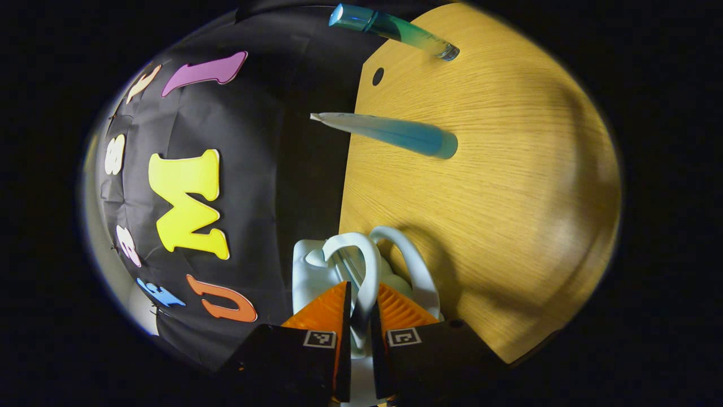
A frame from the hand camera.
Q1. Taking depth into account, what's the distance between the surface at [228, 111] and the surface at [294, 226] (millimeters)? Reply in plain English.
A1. The segment joining the surface at [228, 111] and the surface at [294, 226] has a length of 383 mm.

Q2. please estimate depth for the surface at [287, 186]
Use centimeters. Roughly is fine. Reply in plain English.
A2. Seen from the camera, the surface at [287, 186] lies at a depth of 40 cm.

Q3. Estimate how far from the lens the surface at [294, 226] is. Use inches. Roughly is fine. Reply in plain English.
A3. Seen from the camera, the surface at [294, 226] lies at a depth of 17 in.

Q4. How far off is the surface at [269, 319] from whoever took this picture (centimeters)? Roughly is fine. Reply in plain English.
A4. From where the picture was taken, the surface at [269, 319] is about 50 cm away.

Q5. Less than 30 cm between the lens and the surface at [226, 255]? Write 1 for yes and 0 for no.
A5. 0

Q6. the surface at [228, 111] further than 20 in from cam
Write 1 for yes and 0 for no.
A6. 0

